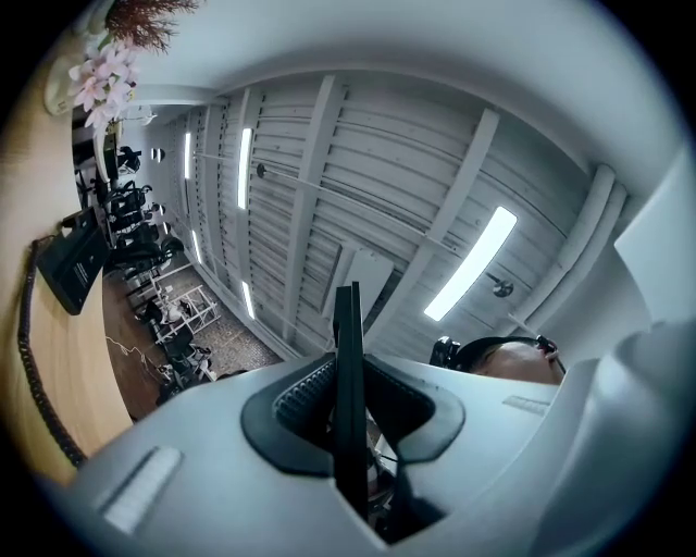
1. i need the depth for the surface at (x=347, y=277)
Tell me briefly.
7.1 feet from the camera.
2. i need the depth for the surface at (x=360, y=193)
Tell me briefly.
6.4 feet from the camera.
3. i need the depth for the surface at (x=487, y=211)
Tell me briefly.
4.5 feet from the camera.
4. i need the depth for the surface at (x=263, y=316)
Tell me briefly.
14.7 feet from the camera.
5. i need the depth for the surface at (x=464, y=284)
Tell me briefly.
4.1 feet from the camera.
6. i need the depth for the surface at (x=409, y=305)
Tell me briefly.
7.5 feet from the camera.
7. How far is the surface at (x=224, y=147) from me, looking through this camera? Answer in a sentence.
Its depth is about 8.8 feet.
